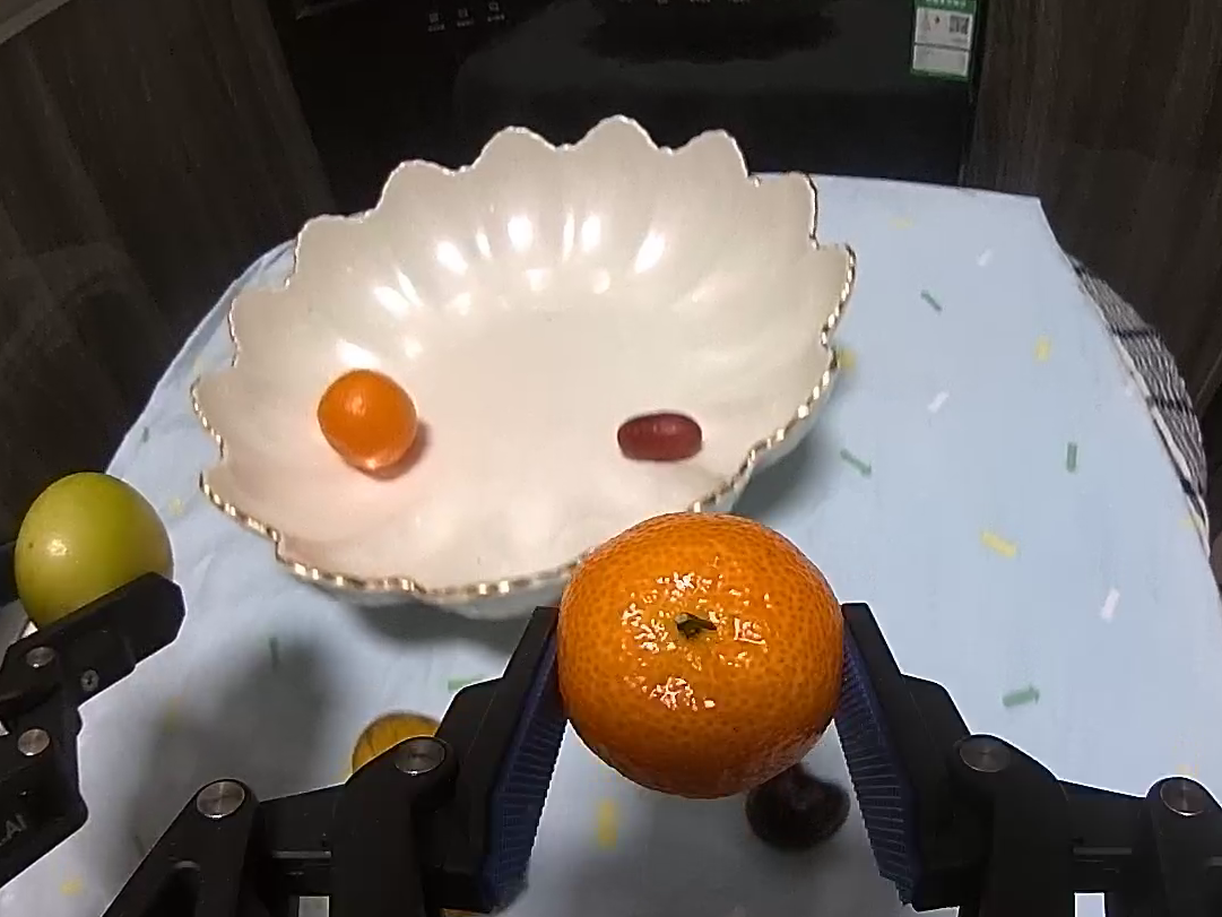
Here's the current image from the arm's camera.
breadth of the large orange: 4.2 cm
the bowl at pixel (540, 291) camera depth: 35.9 cm
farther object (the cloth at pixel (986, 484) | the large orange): the cloth
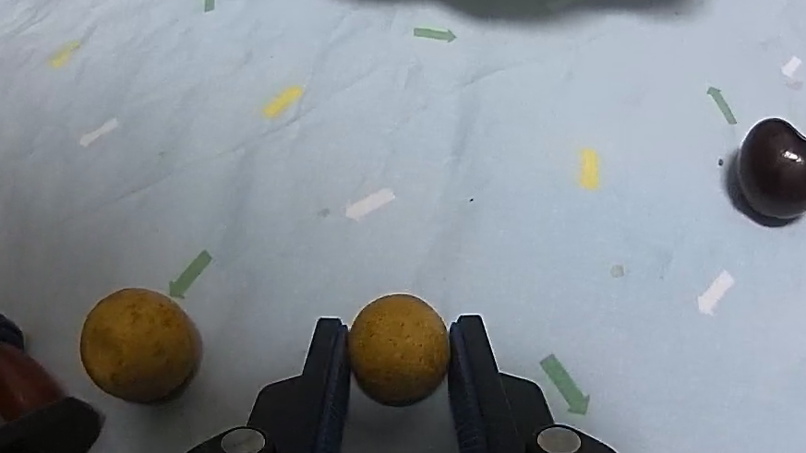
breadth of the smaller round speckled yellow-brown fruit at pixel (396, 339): 2.0 cm
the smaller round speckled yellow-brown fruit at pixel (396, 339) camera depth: 11.1 cm
